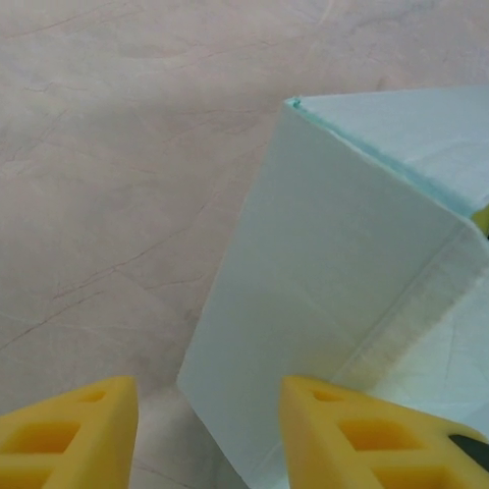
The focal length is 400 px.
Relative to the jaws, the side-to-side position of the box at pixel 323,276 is 24 mm right.
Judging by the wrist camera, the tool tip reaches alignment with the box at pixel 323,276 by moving up.
